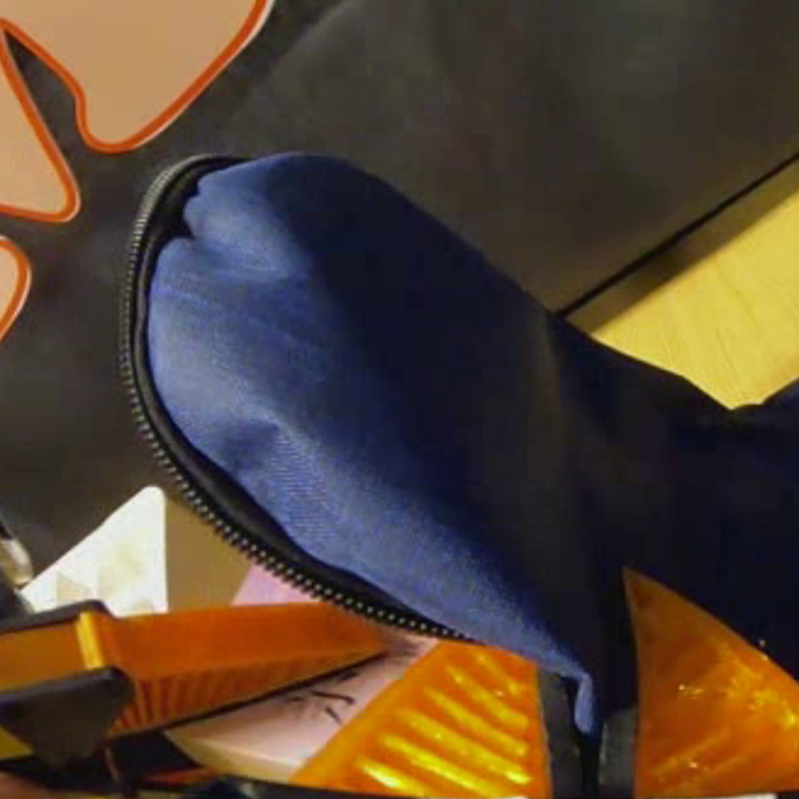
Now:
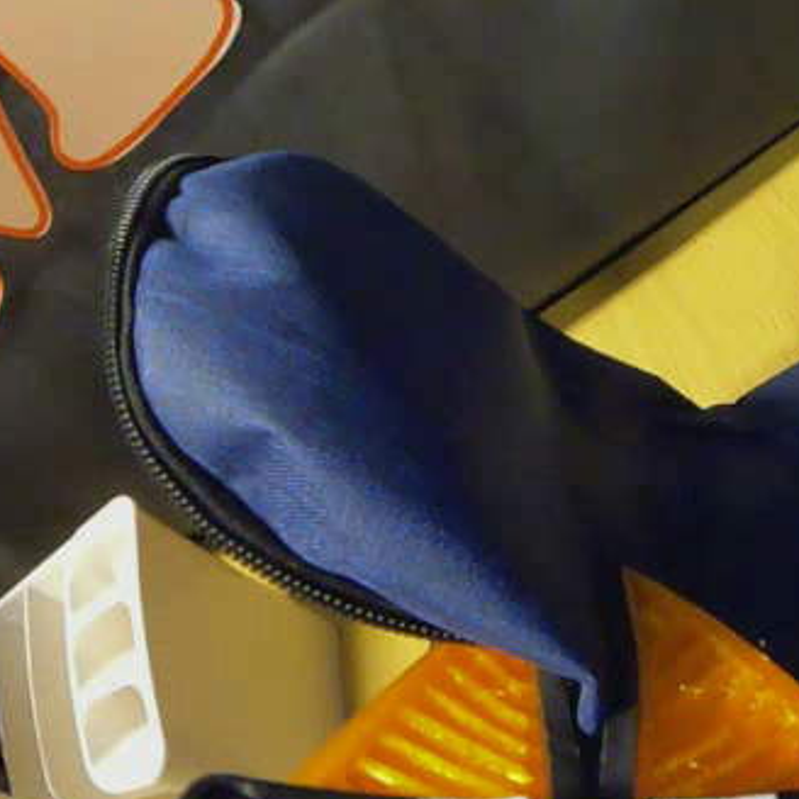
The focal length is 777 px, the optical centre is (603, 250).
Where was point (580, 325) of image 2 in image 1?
[626, 315]
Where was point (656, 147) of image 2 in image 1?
[715, 131]
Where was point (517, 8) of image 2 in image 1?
out of view
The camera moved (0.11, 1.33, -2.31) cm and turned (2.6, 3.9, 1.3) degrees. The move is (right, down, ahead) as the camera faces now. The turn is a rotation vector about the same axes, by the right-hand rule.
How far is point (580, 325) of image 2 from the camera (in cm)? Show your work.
In image 1: (626, 315)
Lens distortion: too large to triangulate
Depth ≈ 53.3 cm
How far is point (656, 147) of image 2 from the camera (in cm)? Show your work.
In image 1: (715, 131)
Lens distortion: too large to triangulate
Depth ≈ 50.2 cm
